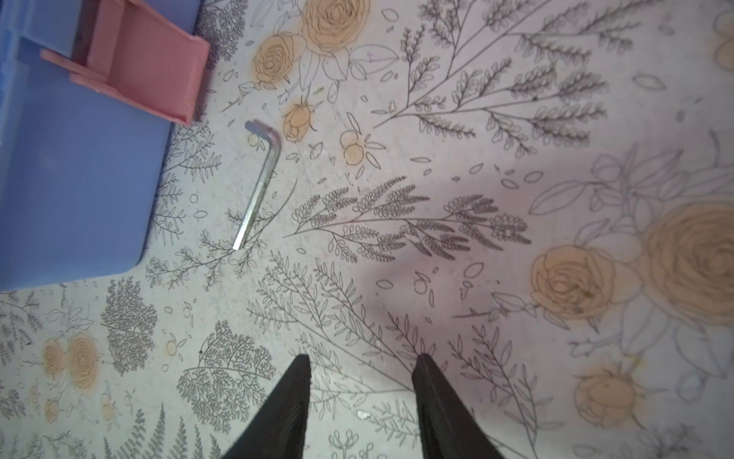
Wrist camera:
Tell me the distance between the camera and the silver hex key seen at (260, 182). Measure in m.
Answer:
Around 0.141 m
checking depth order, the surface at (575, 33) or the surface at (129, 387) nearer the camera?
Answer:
The surface at (575, 33)
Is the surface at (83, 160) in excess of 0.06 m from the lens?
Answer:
Yes
